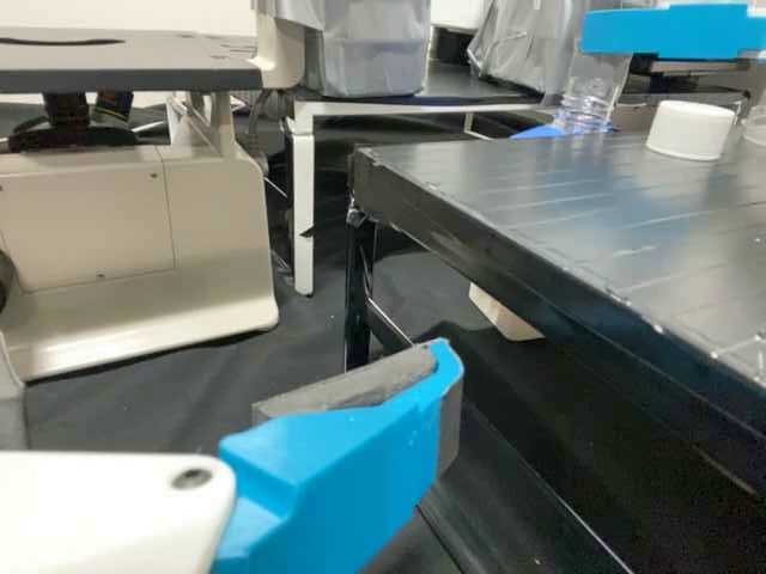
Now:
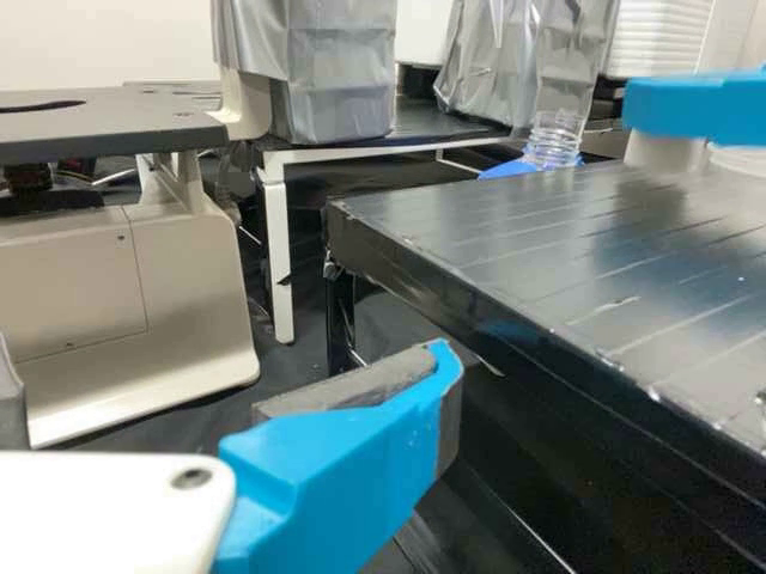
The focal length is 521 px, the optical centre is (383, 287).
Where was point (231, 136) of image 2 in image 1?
[264, 83]
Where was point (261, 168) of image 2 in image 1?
[291, 118]
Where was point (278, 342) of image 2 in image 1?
[297, 293]
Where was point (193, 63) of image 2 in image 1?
[227, 18]
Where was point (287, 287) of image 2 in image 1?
[309, 240]
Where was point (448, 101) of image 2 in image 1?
[481, 65]
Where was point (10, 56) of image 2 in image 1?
[49, 0]
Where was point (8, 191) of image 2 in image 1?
[48, 124]
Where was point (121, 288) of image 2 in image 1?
[151, 226]
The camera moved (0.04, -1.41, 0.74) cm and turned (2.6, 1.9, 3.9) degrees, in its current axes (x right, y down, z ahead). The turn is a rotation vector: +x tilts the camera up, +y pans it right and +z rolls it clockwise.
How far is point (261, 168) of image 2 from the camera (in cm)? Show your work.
Same point in image 1: (291, 118)
Lens distortion: small
Corrected for the turn = (291, 118) rotated by (-2.6, -1.9, -3.9) degrees = (264, 150)
Parallax in y = 150 − 168 = -18 px
Pixels from centre = 150 − 287 = -137 px
Depth = (focal length × move down − pixels from centre × move ahead) / parallax = (521 × (-1.41) − (-137) × 0.74) / (-18) = (-734.61 − (-101.38)) / (-18) = -633.23 / (-18) = 35.2 cm
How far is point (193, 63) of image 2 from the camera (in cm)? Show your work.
Same point in image 1: (227, 18)
Lens distortion: small
Corrected for the turn = (227, 18) rotated by (-2.6, -1.9, -3.9) degrees = (195, 56)
Parallax in y = 56 − 63 = -7 px, too small to triangulate
Depth ≈ 82.3 cm
